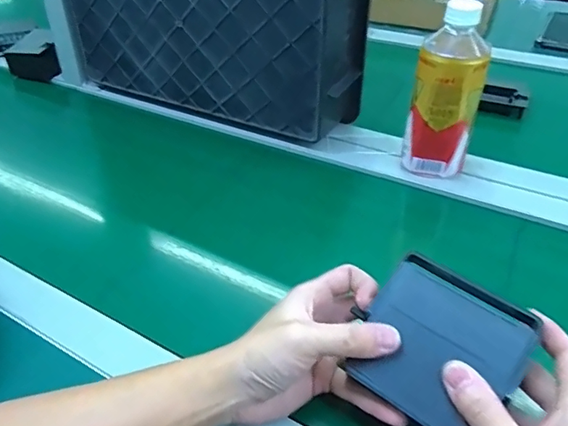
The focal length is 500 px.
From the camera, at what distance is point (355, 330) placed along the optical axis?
0.317m

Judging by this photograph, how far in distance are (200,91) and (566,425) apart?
20.00 inches

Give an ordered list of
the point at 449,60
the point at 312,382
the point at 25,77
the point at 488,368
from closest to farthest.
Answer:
the point at 488,368 → the point at 312,382 → the point at 449,60 → the point at 25,77

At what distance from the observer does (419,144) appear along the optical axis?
0.541 meters

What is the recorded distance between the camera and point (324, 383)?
0.361m

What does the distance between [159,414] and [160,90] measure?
0.468 m

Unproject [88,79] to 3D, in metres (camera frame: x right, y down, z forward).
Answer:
(-0.305, -0.208, 0.735)

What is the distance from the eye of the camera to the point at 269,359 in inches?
12.30

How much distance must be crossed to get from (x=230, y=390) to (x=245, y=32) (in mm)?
389

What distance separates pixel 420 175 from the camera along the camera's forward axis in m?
0.577

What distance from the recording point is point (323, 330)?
0.313 metres

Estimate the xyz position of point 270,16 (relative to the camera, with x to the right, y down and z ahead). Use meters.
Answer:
(-0.014, -0.210, 0.518)

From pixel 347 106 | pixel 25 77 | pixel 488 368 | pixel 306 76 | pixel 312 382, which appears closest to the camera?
pixel 488 368

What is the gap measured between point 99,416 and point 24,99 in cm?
69.2

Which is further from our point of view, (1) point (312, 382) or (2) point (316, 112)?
(2) point (316, 112)

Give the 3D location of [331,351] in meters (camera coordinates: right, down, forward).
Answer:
(0.027, 0.082, 0.312)

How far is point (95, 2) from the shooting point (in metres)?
0.633

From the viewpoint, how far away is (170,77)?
0.641m

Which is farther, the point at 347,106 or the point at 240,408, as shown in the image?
the point at 347,106

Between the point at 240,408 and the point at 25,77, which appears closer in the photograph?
the point at 240,408

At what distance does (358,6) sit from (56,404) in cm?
47.7

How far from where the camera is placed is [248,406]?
0.329 metres

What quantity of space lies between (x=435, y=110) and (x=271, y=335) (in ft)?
1.020
